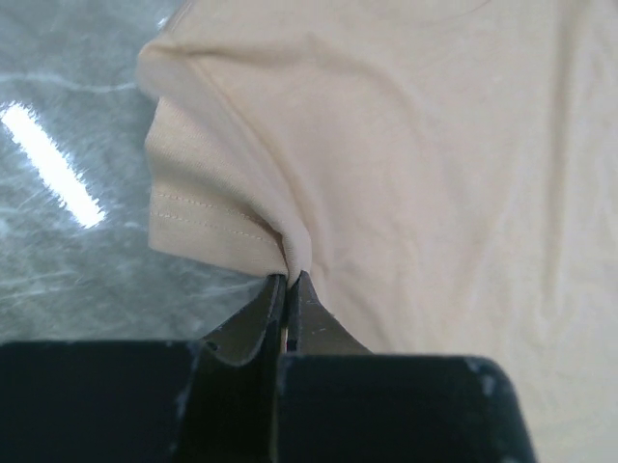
**Question:** Which is the more faraway one, the spot at pixel (276, 36) or the spot at pixel (377, 175)?
**Answer:** spot at pixel (377, 175)

**Question:** Is the spot at pixel (531, 62) less than 600 mm away from where the picture was taken? (yes/no)
**Answer:** yes

**Question:** Taking 160 mm as the threshold, is the spot at pixel (25, 245) beyond it from the camera? (yes/no)
**Answer:** yes

